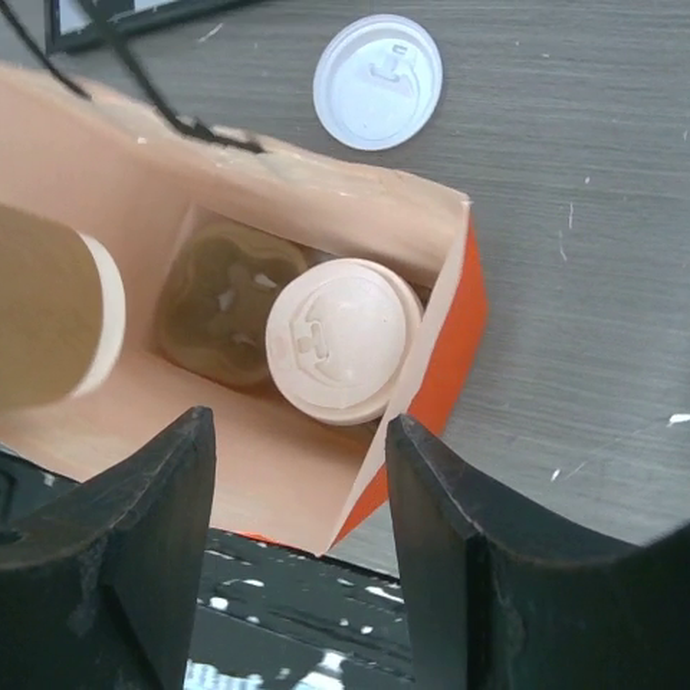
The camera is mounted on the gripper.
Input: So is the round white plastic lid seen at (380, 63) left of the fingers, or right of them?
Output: right
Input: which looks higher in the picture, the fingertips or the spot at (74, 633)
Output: the fingertips
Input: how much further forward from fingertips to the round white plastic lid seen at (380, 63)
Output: 359 mm
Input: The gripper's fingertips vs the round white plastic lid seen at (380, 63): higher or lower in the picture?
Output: lower
